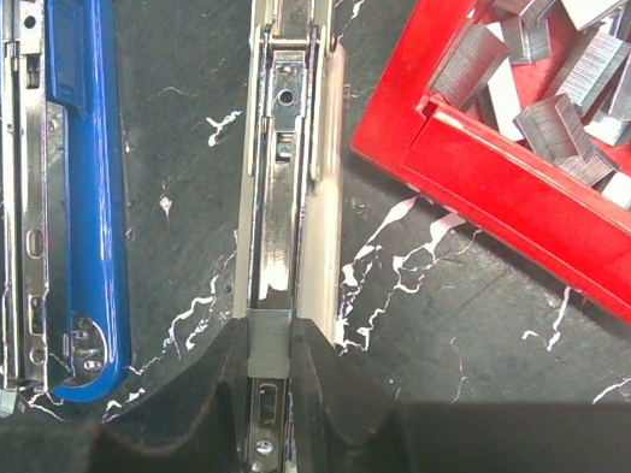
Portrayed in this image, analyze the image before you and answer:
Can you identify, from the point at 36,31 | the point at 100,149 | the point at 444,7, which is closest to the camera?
the point at 444,7

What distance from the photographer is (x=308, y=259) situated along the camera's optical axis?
0.550 feet

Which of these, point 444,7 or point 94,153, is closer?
point 444,7

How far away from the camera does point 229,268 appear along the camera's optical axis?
0.186 metres

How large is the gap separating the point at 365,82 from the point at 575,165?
0.071 meters

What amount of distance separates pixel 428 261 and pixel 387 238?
0.016m

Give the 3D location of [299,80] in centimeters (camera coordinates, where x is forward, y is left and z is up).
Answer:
(15.5, 0.5, 4.6)

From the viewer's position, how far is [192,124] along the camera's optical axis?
0.605ft

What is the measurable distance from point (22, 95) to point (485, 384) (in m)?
0.181

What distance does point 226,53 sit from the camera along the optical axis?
0.598 ft

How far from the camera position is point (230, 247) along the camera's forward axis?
0.608ft

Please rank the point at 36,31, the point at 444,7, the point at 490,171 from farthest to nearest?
the point at 36,31 > the point at 490,171 > the point at 444,7

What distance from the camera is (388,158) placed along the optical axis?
0.147 metres

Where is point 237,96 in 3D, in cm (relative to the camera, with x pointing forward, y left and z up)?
(18.3, 2.7, 4.9)

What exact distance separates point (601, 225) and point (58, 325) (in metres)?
0.162

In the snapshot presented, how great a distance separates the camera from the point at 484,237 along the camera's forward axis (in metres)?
0.178

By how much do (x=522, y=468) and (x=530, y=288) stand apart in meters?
0.153

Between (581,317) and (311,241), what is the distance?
0.092m

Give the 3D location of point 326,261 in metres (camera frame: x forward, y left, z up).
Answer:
(0.173, -0.003, -0.008)

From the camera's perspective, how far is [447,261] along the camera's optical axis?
180 mm

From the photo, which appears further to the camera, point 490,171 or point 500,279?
point 500,279

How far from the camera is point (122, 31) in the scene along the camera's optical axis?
0.185 m
